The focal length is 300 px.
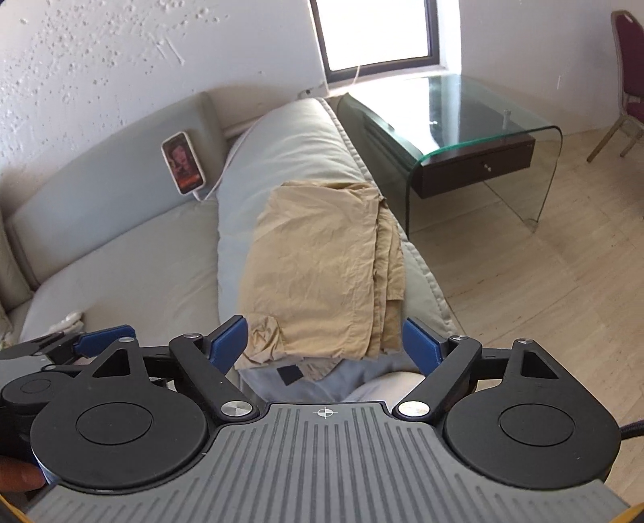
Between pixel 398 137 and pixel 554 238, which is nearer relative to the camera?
pixel 398 137

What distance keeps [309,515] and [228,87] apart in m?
0.906

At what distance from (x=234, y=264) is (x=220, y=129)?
1.473 ft

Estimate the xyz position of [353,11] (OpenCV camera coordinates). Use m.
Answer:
(0.080, -0.802, 0.720)

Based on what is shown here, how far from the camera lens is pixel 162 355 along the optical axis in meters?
0.080

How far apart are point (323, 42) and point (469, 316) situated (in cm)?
91.1

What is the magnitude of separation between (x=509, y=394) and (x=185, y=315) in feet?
1.753

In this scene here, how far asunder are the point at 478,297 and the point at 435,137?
0.487 metres

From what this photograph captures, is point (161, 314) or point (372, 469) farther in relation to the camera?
point (161, 314)

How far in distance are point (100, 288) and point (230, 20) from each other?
77.2cm

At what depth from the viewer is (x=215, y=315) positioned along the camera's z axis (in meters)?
0.480

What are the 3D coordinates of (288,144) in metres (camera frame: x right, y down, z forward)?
(-0.085, -0.246, 0.601)

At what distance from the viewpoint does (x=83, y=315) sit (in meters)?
0.552

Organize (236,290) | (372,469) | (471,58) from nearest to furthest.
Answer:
(372,469) < (236,290) < (471,58)

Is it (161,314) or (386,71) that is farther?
(386,71)

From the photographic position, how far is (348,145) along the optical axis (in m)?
0.599

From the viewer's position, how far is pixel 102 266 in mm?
648

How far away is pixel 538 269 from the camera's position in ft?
2.771

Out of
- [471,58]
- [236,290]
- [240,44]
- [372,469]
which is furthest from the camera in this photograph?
[471,58]

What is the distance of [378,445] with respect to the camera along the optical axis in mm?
48

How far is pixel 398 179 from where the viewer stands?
2.374 feet

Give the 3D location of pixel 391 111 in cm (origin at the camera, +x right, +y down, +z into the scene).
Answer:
(17.7, -42.1, 76.6)

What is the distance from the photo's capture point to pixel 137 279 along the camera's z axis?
588mm
